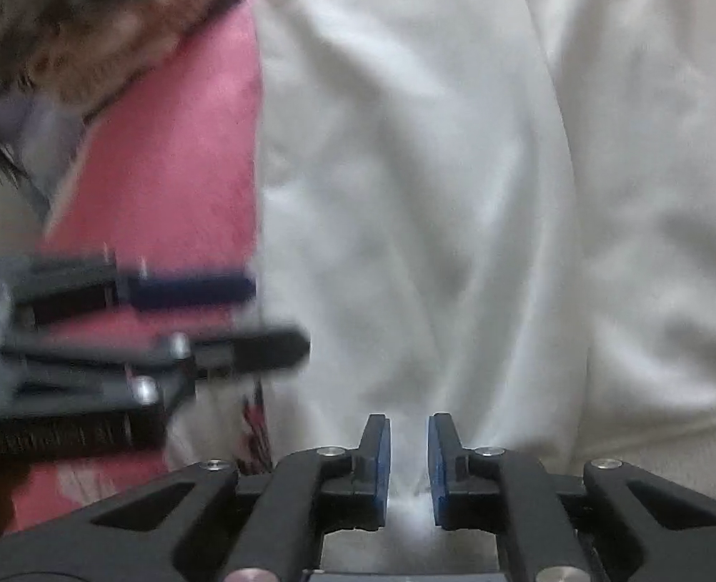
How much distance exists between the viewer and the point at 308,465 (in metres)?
0.089

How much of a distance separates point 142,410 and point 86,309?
0.091 meters

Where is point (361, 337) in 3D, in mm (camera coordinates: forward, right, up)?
(200, 1, -18)

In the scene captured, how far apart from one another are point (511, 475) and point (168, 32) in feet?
1.576

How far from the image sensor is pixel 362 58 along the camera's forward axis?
26.0 cm

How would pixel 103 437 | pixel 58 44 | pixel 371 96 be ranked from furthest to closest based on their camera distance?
pixel 58 44 > pixel 371 96 > pixel 103 437

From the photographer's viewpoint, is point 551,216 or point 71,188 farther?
point 71,188

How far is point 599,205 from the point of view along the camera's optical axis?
0.533ft

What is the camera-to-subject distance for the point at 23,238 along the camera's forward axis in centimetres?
110.1

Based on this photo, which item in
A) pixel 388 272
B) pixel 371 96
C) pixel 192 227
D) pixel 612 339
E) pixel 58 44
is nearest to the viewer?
pixel 612 339

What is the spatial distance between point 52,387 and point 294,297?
0.119 meters

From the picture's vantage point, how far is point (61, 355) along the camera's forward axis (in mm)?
136

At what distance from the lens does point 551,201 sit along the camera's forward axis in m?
0.167

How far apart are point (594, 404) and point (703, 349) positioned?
0.121 ft

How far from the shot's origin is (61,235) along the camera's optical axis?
42.3 cm

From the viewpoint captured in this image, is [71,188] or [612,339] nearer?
[612,339]

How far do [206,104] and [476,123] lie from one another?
0.226 m

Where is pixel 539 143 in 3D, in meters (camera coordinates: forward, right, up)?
(0.177, 0.064, 0.053)

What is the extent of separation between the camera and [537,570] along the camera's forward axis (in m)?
0.055

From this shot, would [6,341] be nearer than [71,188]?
Yes

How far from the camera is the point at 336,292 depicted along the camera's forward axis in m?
0.214

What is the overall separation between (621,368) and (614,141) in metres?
0.080

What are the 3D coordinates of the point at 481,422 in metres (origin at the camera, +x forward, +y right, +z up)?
(0.160, 0.038, -0.041)
